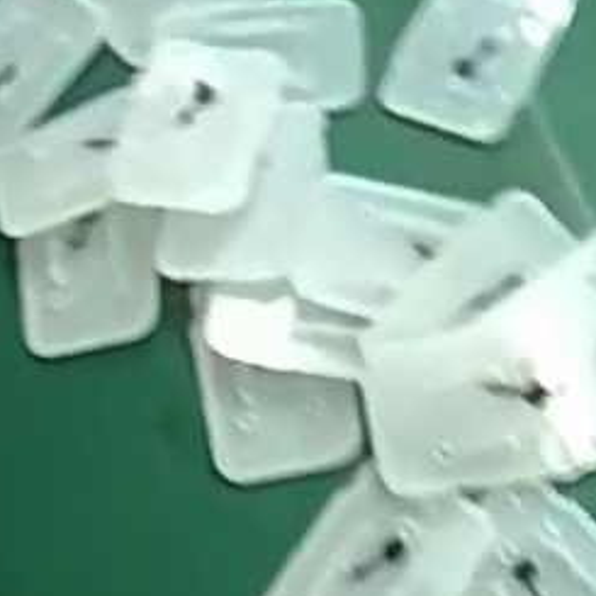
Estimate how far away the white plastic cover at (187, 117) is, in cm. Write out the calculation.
Endpoints: (221, 46), (171, 210)
Real size ~ 5.4 cm
Size in the image = sqrt((221 - 171)**2 + (210 - 46)**2) = 171 px
Focal length ~ 1390 px
Depth = focal length * real size / size in the image = 1390 * 5.4 / 171 = 43.9 cm
